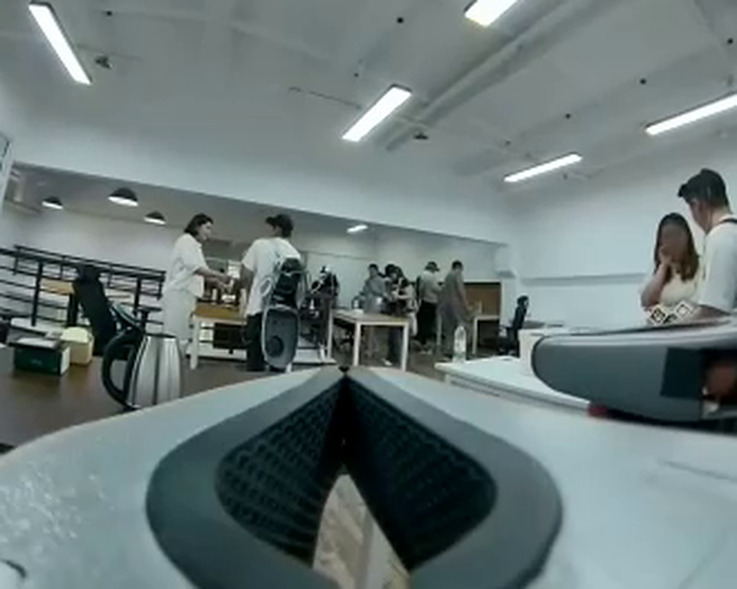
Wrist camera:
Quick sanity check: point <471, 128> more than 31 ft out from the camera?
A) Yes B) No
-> B
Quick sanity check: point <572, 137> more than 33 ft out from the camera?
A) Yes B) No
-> B
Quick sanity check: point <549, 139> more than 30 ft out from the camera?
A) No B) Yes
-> A
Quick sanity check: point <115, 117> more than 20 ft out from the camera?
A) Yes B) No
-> B
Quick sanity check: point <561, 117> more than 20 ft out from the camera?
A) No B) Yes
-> A
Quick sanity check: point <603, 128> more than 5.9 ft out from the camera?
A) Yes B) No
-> A
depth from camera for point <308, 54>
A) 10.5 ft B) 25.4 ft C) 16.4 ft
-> A
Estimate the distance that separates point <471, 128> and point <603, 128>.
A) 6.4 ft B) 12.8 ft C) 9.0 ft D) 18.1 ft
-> A
